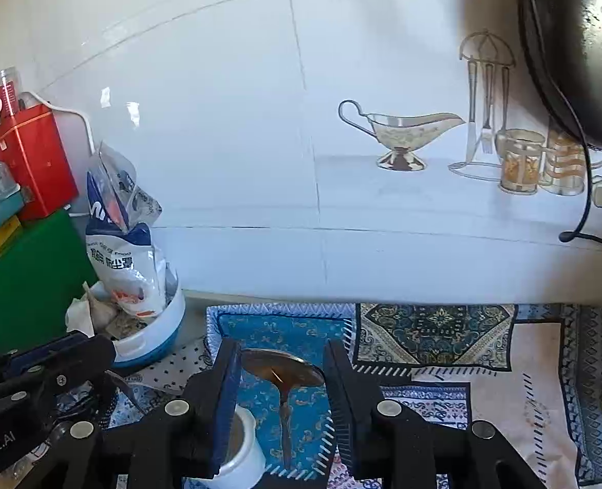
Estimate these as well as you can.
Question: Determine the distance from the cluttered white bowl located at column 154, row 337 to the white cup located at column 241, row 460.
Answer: 227 millimeters.

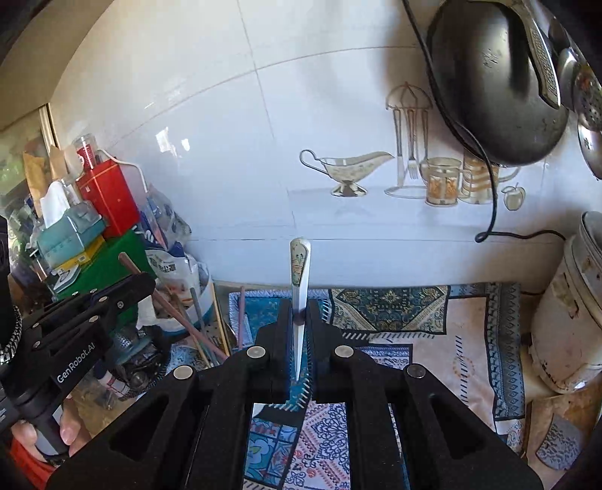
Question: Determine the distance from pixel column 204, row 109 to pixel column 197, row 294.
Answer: 355 millimeters.

